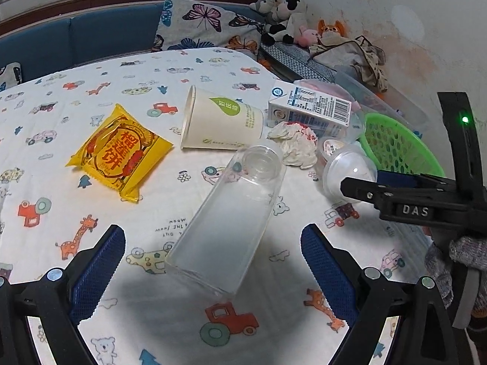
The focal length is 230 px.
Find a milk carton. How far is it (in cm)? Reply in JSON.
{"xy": [312, 109], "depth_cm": 25.6}
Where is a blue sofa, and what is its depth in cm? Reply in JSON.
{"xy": [62, 47], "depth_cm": 88.8}
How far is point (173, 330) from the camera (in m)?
0.14
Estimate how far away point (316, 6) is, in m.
1.02
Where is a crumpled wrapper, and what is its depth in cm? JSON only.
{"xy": [294, 144], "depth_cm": 24.6}
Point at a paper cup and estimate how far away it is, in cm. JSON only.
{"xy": [219, 124], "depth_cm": 23.2}
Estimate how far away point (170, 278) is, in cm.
16.6
